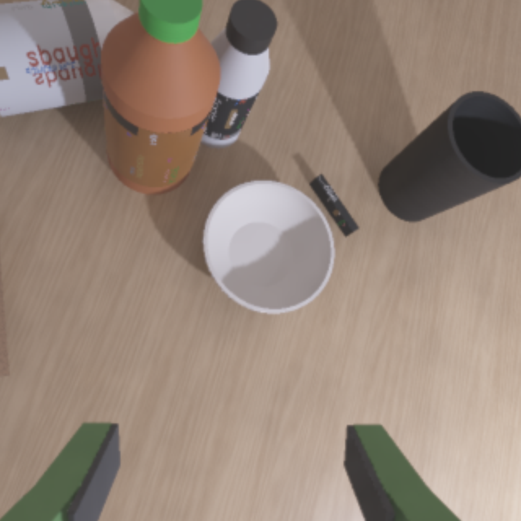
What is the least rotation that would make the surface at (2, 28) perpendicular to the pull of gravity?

3 degrees.

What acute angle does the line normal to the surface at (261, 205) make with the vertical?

38 degrees.

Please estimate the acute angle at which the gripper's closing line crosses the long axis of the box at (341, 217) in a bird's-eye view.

54 degrees.

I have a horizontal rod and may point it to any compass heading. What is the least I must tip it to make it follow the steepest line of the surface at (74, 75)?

62 degrees.

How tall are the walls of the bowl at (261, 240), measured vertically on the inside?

0.027 m.

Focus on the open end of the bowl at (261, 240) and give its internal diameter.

0.100 m.

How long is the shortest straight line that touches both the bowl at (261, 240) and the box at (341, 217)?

0.026 m.

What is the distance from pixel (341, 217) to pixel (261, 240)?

0.074 m.

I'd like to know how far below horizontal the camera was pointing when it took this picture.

67 degrees.

